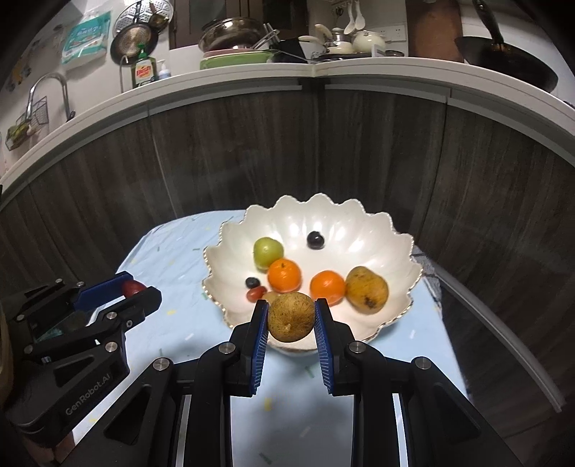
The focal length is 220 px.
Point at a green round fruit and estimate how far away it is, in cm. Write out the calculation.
Pixel: (268, 250)
Edges: (254, 261), (278, 241)
Size in pixels = sqrt((278 - 254)**2 + (261 - 241)**2) = 31 px
Real size ~ 4.5 cm
Distance from the camera = focal length * real size / size in pixels = 220 * 4.5 / 31 = 31.9 cm
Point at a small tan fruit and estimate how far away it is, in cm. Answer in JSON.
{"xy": [292, 311], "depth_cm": 10.4}
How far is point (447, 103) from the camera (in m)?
0.24
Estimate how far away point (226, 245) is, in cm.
32.3
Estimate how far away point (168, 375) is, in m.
0.06
